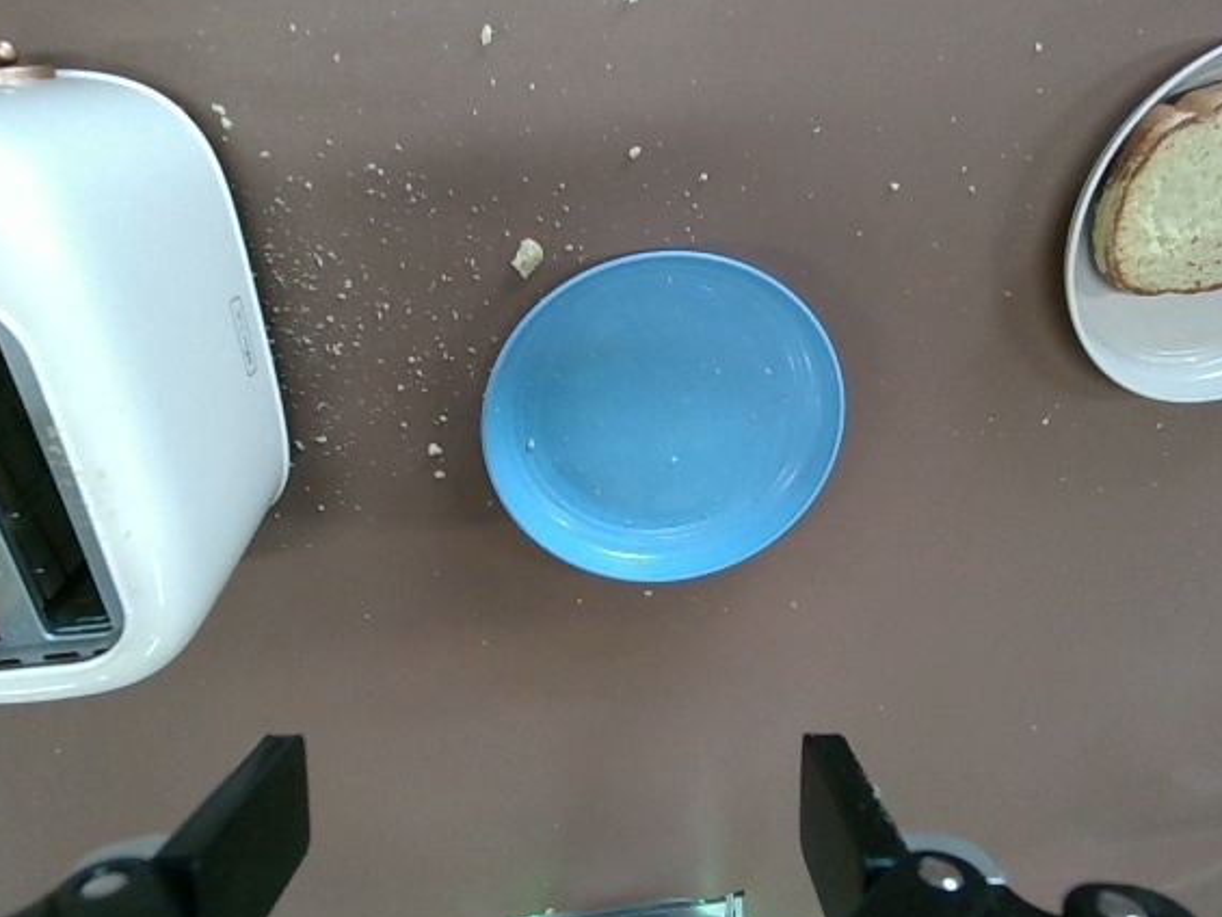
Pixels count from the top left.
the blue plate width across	0.20 metres
